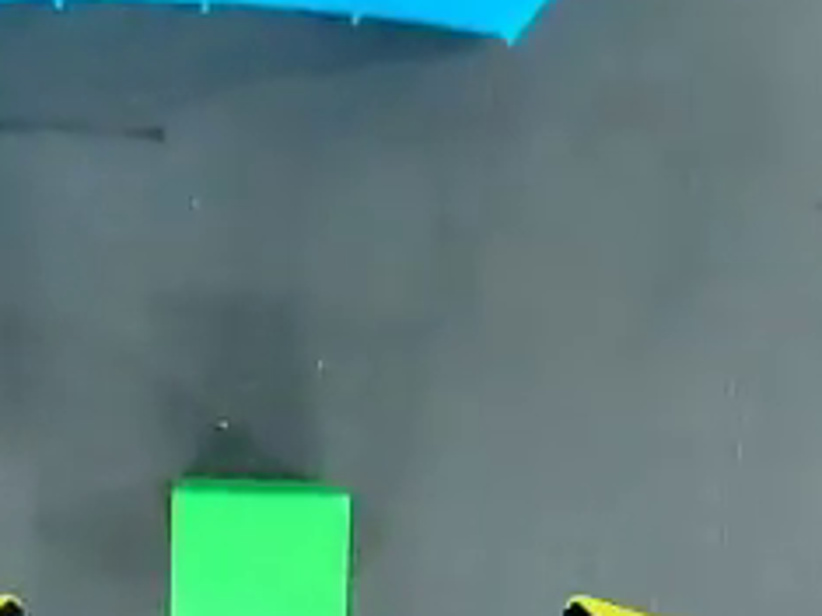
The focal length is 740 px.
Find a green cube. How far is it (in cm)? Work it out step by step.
Pixel: (257, 572)
Opposite edges: (169, 572), (351, 572)
Span in pixels = 351 - 169 = 182 px
Real span: about 2.9 cm
Distance from the camera = focal length * real span / span in pixels = 740 * 2.9 / 182 = 11.8 cm
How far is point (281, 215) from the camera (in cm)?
14.9
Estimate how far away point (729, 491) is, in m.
0.156
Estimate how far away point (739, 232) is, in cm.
16.3
